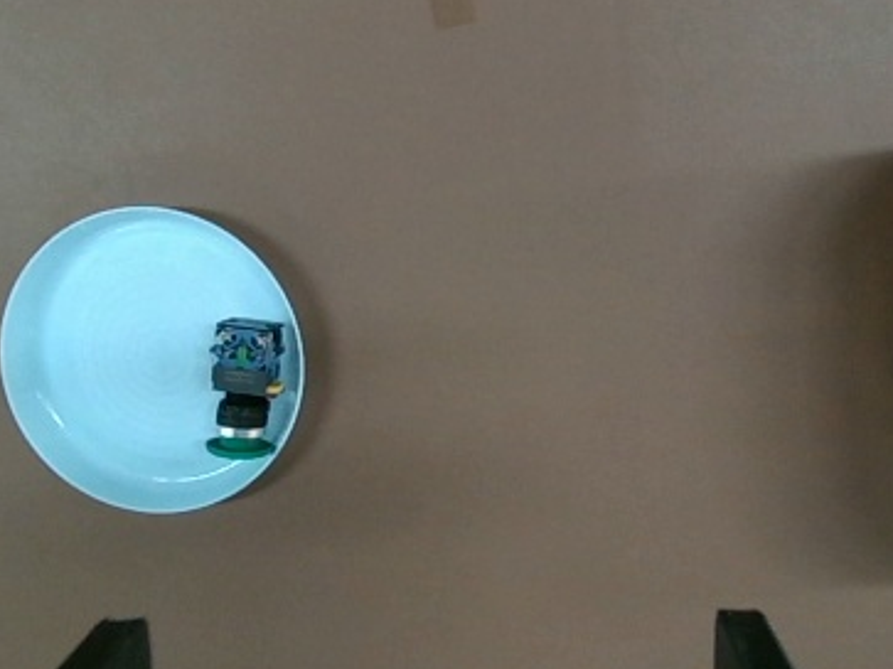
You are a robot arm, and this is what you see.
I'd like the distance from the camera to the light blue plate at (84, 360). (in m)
0.579 meters
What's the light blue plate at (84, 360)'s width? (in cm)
18.6 centimeters
